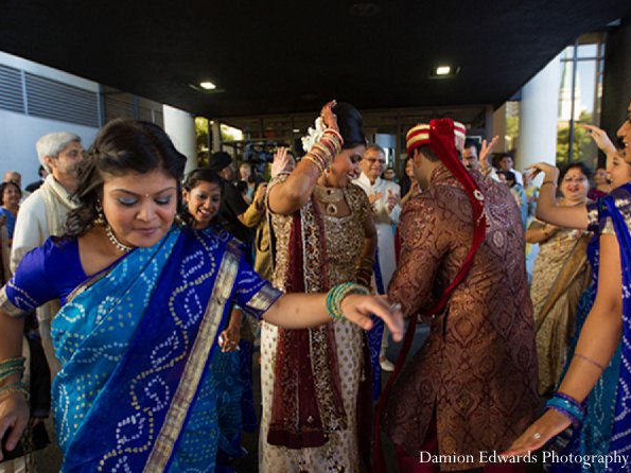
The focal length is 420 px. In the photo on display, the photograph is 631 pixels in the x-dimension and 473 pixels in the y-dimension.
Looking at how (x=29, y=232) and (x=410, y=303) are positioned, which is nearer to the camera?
(x=410, y=303)

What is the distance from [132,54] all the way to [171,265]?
496 centimetres

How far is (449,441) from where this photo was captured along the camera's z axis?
144 centimetres

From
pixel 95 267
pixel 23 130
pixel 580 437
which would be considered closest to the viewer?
pixel 95 267

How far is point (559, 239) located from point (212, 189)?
2.36 metres

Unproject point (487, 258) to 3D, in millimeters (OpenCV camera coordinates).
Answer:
(576, 73, 1398)

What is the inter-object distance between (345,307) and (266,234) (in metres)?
1.53

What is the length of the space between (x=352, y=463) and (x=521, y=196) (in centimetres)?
379

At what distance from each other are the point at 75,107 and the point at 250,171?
7.54 meters

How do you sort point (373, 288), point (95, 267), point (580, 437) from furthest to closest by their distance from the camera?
point (373, 288) > point (580, 437) > point (95, 267)

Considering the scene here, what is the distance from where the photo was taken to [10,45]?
4653 millimetres

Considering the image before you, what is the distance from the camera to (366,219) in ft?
6.13

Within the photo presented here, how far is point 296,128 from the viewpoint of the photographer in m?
9.70

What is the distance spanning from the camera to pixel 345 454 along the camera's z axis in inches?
67.7

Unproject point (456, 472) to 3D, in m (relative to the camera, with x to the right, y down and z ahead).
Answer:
(0.71, 1.18, 2.09)

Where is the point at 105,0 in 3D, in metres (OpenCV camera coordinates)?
(-1.83, -2.05, 3.63)

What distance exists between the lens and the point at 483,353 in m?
1.41

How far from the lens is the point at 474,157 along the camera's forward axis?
3.89 metres

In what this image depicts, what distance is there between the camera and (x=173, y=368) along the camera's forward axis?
3.68 ft

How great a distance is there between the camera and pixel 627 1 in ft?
12.7

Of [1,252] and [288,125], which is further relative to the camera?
[288,125]

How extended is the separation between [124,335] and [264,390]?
2.73 ft
